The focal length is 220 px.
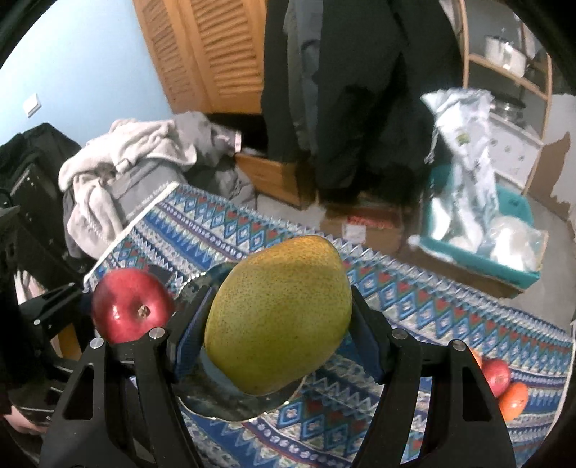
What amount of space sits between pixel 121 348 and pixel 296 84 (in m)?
0.539

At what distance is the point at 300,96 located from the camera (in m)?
0.444

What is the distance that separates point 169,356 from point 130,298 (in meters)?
0.080

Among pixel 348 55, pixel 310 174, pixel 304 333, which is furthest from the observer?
pixel 310 174

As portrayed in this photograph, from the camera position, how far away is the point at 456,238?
37.9 cm

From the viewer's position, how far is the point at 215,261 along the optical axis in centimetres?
41.3

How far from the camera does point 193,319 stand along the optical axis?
0.281 ft

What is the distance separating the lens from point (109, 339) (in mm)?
107

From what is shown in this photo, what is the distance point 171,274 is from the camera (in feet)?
1.328

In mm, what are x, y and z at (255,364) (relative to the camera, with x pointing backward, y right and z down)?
(-76, -9, 52)

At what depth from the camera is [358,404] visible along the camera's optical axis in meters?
0.204

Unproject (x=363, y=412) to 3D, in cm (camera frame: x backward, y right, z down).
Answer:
(-19.5, 10.6, 22.4)

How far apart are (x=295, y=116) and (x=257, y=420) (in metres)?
0.610

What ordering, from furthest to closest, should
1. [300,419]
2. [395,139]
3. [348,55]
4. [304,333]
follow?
[395,139] > [348,55] > [300,419] > [304,333]

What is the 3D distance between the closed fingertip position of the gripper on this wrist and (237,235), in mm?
306

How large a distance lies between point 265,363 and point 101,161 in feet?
2.253

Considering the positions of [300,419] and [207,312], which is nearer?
[207,312]

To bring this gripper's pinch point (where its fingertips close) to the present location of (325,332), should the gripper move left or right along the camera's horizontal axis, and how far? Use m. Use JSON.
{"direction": "right", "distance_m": 0.017}

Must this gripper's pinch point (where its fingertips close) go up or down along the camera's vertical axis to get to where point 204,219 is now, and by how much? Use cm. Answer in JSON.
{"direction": "up", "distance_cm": 6.5}

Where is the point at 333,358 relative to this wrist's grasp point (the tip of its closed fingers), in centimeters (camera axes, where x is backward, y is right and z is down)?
(-11.3, 6.8, 12.1)

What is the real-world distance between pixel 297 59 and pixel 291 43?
0.044 metres

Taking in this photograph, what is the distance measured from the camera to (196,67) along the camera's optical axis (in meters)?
0.639

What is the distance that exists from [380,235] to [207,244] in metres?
0.491

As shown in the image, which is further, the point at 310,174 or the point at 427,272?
the point at 310,174

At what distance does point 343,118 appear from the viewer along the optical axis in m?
0.393

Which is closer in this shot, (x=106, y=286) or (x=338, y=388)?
(x=106, y=286)

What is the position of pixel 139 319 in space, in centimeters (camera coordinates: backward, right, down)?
(-11.7, -9.1, 5.7)
